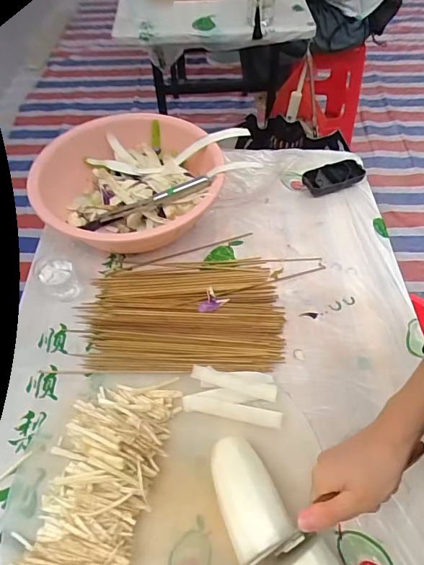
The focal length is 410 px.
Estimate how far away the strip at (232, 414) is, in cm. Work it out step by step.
Endpoints: (182, 401), (282, 421)
Actual size ~ 12.4 cm
Size in the image = sqrt((282 - 182)**2 + (421 - 401)**2) = 102 px
Distance from the camera = focal length * actual size / size in the image = 410 * 12.4 / 102 = 49.8 cm
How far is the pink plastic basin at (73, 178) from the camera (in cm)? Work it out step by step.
Endpoints: (26, 183), (223, 183)
Actual size ~ 31.9 cm
Size in the image = 223 - 26 = 197 px
Distance from the camera = focal length * actual size / size in the image = 410 * 31.9 / 197 = 66.4 cm
